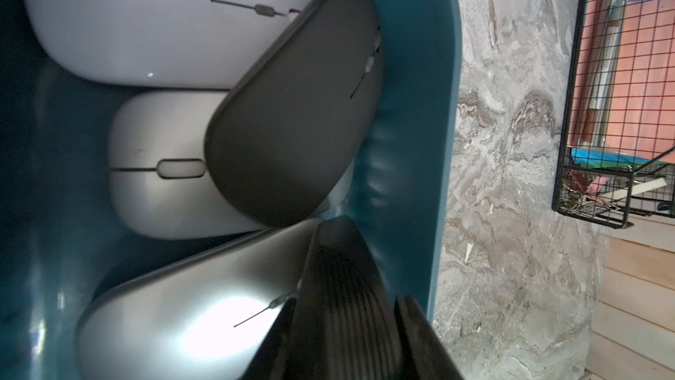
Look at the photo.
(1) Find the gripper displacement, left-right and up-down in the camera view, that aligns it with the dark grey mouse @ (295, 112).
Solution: Move 18 mm to the left and 57 mm up to align with the dark grey mouse @ (295, 112).
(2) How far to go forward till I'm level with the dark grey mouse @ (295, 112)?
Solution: About 25 mm, forward only.
